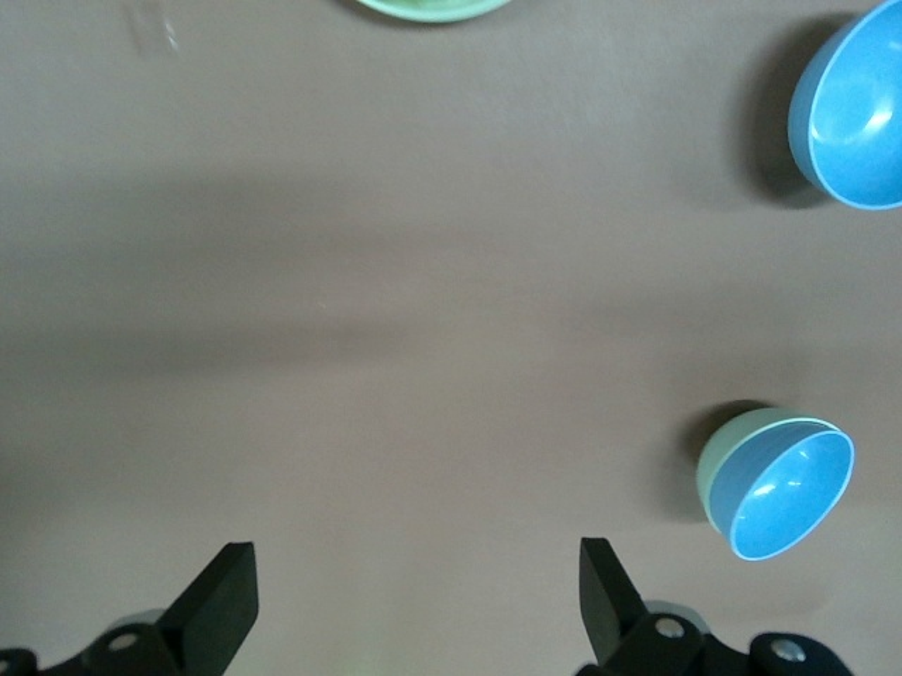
Break down the path from the hand to the blue bowl at (x=847, y=99) into its three gripper-frame parts. I need it in centimeters. -> 29.5 centimeters right, 21.9 centimeters up and 25.0 centimeters forward, gripper frame.
What's the distance from the claw tips to the green bowl at (x=747, y=426) (centimeters)? -> approx 40.2 centimeters
